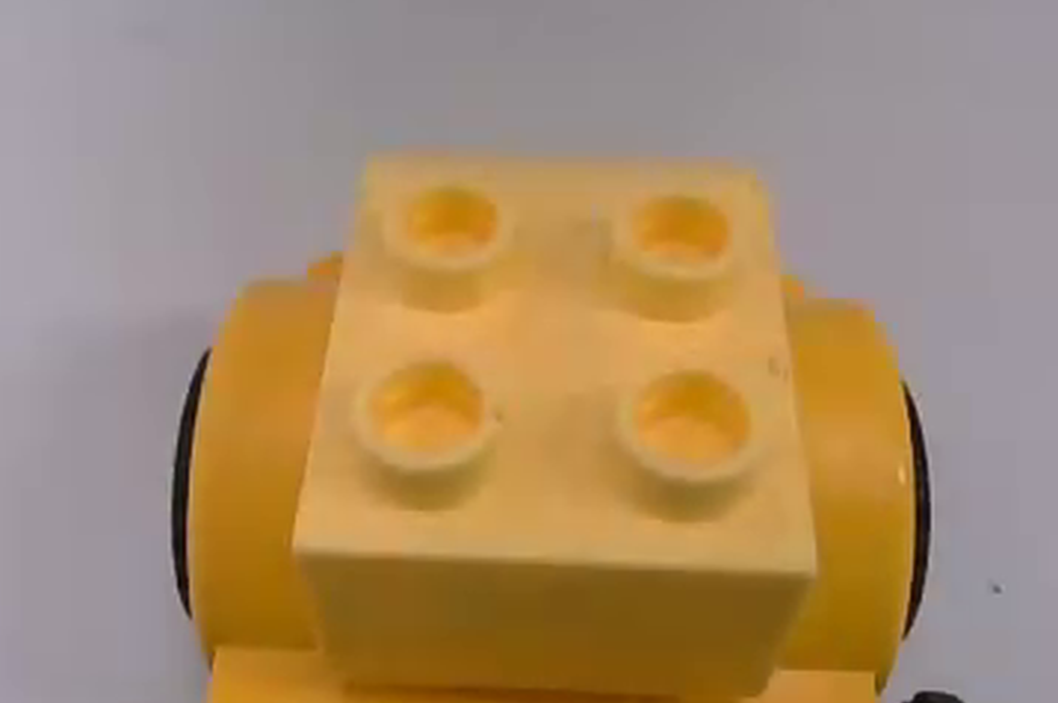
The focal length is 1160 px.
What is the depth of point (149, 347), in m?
0.129
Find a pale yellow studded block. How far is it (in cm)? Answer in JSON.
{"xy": [560, 500], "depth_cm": 7.3}
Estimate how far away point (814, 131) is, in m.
0.152
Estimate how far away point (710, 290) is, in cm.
8.1
